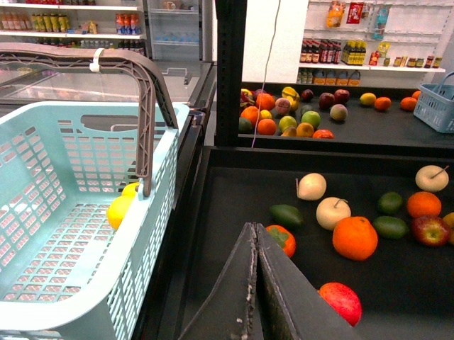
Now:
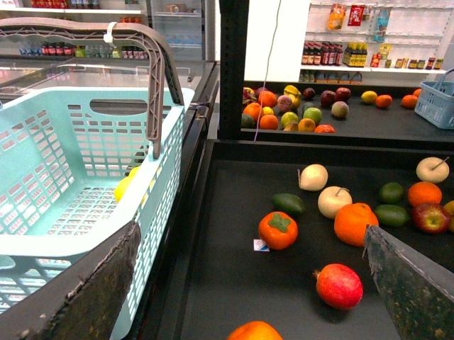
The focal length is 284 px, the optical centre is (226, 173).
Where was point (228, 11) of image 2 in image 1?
[225, 17]
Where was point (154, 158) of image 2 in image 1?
[145, 196]
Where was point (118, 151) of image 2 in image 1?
[111, 167]
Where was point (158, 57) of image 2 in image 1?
[148, 87]
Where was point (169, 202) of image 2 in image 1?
[163, 224]
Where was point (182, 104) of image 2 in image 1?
[176, 127]
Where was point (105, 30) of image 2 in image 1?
[91, 58]
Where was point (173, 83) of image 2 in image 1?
[166, 107]
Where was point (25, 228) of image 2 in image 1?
[14, 252]
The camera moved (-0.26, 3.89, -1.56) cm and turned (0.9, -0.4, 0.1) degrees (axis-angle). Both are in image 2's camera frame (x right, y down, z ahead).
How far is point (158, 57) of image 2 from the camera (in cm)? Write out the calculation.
Same point in image 1: (148, 87)
Lens distortion: small
Without the rotation = (148, 87) rotated by (-0.9, 0.4, -0.1) degrees = (150, 92)
Disparity in y = 92 − 57 = 35 px
Pixels from centre = 92 − 173 = -81 px
Depth = (focal length × move down − pixels from centre × move ahead) ÷ disparity = (284 × 3.89 − (-81) × (-1.56)) ÷ 35 = (1104.76 − 126.36) ÷ 35 = 978.4 ÷ 35 = 28.0 cm
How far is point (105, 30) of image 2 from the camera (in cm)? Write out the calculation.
Same point in image 1: (91, 58)
Lens distortion: small
Without the rotation = (91, 58) rotated by (-0.9, 0.4, -0.1) degrees = (94, 64)
Disparity in y = 64 − 30 = 34 px
Pixels from centre = 64 − 173 = -109 px
Depth = (focal length × move down − pixels from centre × move ahead) ÷ disparity = (284 × 3.89 − (-109) × (-1.56)) ÷ 34 = (1104.76 − 170.04) ÷ 34 = 934.72 ÷ 34 = 27.5 cm
